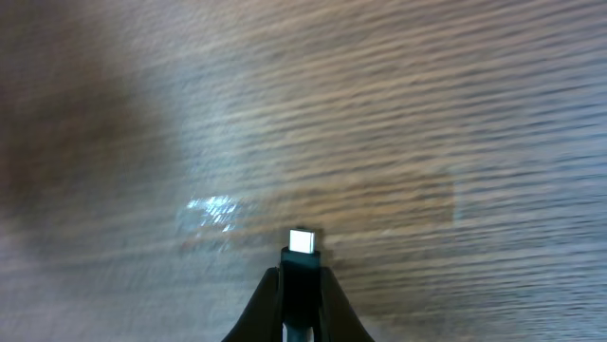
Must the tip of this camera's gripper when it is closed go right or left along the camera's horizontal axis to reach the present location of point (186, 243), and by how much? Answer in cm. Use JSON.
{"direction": "left", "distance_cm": 3.8}

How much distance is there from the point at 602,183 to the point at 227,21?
0.12 metres

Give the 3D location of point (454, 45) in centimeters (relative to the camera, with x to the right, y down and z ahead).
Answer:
(4.4, -3.6, 8.7)

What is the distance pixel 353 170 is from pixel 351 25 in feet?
0.14

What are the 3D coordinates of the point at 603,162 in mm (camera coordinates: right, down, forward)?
(83, -2, 83)

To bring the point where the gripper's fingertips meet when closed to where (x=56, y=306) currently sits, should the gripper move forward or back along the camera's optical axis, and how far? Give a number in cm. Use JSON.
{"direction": "forward", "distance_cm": 1.9}

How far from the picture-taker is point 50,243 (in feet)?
0.37

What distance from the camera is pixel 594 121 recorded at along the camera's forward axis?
0.08m

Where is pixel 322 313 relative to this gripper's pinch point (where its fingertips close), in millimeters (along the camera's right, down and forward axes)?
(5, -3, -26)

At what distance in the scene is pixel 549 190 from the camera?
8.6 cm

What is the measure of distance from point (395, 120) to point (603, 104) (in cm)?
5.5

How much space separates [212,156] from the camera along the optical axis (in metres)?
0.10

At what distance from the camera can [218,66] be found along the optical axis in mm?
98

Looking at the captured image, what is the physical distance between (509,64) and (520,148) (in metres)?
0.02

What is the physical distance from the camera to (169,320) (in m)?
0.11

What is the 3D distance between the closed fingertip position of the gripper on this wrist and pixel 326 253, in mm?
12

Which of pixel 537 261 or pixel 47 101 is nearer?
pixel 537 261

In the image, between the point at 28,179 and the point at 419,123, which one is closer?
the point at 419,123

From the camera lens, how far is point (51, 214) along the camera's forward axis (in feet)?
0.36

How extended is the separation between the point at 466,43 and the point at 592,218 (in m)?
0.06

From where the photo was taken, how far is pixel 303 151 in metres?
0.10

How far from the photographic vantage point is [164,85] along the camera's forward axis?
0.331 ft

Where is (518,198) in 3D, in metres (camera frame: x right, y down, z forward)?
(0.062, 0.008, 0.087)
